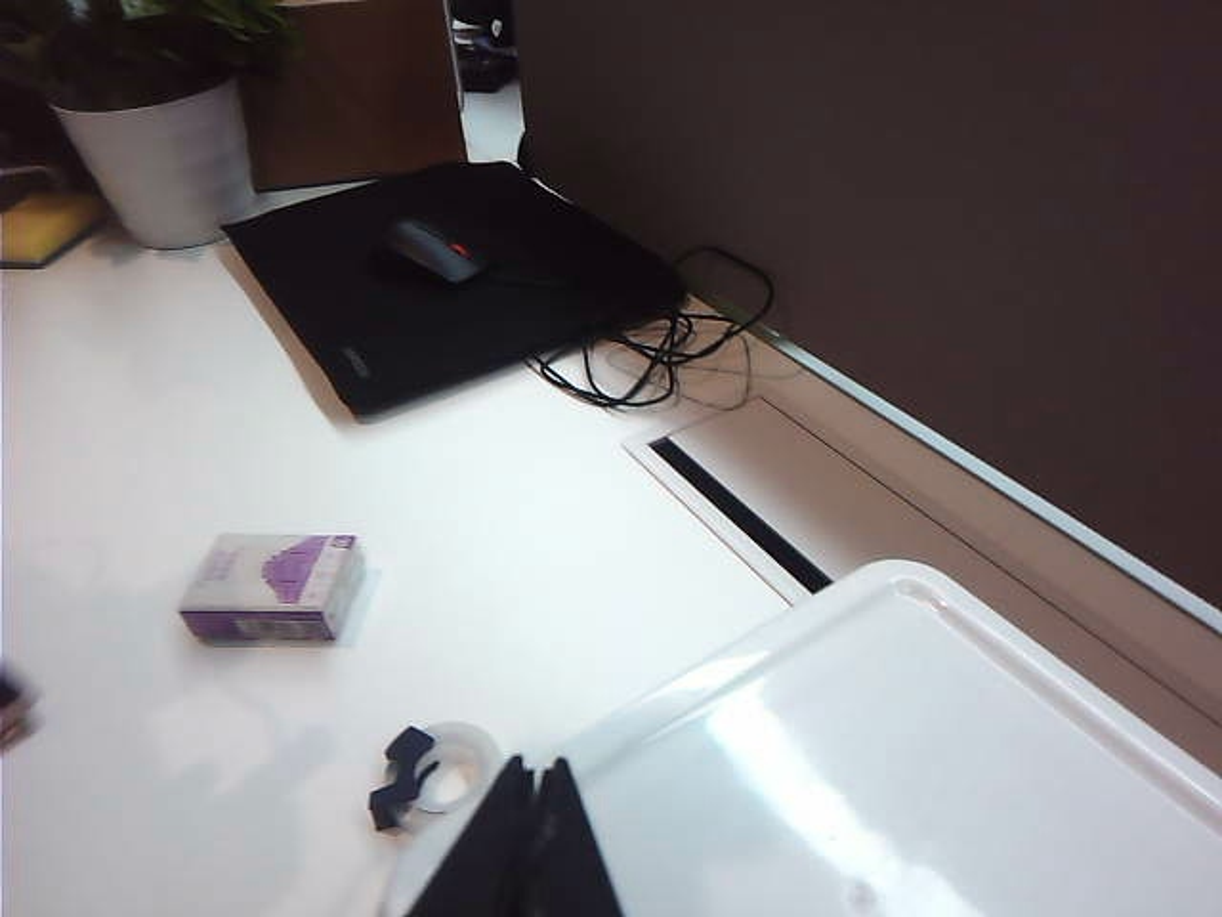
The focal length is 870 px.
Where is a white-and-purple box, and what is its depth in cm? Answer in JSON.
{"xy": [264, 587], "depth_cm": 43.5}
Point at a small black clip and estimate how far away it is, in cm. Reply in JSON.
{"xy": [392, 801], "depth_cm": 35.3}
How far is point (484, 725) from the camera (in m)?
0.400
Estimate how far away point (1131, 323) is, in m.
0.379
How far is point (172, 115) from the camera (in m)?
0.744
